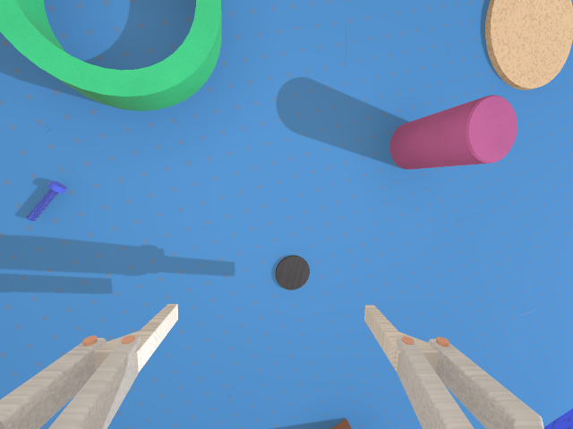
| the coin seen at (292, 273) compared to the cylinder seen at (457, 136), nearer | The cylinder. |
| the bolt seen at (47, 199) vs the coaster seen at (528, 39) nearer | The bolt. |
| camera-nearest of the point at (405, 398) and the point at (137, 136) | The point at (137, 136). |
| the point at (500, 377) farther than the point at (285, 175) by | 3.2 in. |
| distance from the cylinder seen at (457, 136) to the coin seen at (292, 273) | 5.1 in. |
